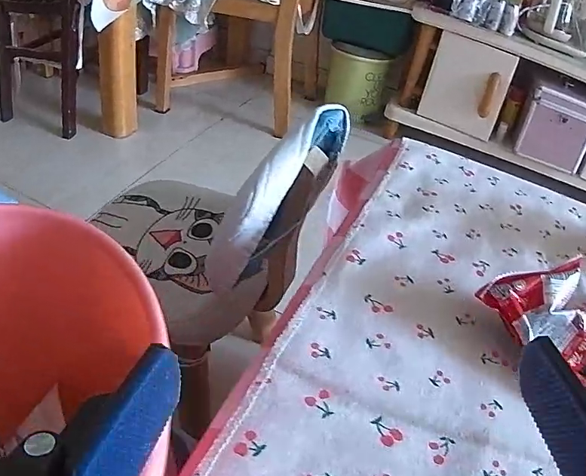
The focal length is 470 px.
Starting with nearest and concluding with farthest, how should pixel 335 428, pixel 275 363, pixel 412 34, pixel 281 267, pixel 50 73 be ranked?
pixel 335 428
pixel 275 363
pixel 281 267
pixel 412 34
pixel 50 73

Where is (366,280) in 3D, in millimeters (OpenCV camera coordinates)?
(47, 28, 294)

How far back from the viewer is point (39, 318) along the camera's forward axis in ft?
0.835

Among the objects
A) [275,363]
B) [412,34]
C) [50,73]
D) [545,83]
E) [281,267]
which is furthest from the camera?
[50,73]

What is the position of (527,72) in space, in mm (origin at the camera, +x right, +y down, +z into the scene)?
(713, -513, 1226)

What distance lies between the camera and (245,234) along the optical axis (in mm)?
348

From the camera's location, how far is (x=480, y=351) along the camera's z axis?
255 mm

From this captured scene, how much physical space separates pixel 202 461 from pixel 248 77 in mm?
1713

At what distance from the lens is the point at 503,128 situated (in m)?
1.303

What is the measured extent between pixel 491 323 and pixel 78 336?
0.839 feet

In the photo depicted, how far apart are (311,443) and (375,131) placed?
1.386 metres

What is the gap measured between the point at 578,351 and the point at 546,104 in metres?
1.151

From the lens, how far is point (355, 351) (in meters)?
0.246

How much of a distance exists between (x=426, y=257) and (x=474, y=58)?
3.636ft

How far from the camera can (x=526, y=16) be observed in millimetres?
1177

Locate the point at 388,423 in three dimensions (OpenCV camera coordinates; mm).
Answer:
(45, 93, 214)

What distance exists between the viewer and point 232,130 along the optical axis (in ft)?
4.577

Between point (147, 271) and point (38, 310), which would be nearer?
point (38, 310)

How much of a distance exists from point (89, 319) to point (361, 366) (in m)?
0.151

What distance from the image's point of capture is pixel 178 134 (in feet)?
4.393

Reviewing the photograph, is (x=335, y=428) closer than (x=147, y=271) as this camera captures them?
Yes

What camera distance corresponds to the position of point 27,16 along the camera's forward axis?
47.52 inches

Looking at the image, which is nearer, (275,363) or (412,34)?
(275,363)
